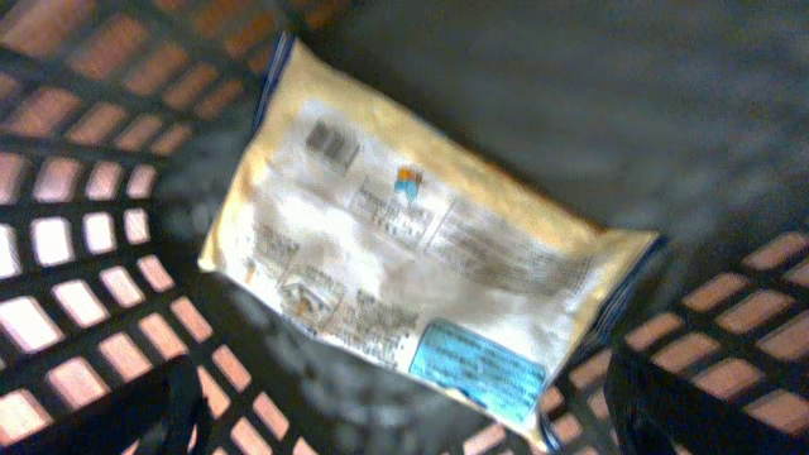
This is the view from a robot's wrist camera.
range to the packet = 8 inches.
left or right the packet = Right.
